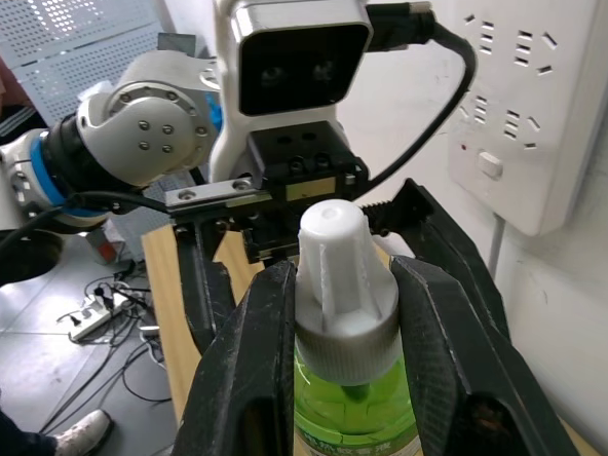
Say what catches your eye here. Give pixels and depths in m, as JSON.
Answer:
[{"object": "white ribbed cap", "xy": [341, 262], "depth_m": 0.083}]

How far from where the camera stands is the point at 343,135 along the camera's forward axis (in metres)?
0.161

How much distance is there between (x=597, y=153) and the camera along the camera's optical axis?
0.216m

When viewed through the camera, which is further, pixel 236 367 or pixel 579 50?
pixel 579 50

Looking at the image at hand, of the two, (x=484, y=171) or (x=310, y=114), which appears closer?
(x=310, y=114)

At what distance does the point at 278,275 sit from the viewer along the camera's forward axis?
8.7cm

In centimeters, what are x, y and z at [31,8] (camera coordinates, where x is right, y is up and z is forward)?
(-68.8, 55.3, 100.6)

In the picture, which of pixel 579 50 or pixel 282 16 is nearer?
pixel 282 16

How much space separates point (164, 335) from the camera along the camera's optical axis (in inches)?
19.15

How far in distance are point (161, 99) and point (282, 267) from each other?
5.77 inches

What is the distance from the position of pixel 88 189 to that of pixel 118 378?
3.805ft

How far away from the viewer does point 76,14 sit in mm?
1045

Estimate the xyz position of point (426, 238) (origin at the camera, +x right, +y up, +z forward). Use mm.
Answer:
(45, -4, 148)

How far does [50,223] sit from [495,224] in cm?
31.4

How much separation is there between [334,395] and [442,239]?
66 millimetres

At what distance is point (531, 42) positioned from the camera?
0.650ft

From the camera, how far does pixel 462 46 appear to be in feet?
0.494

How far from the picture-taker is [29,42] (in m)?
1.035
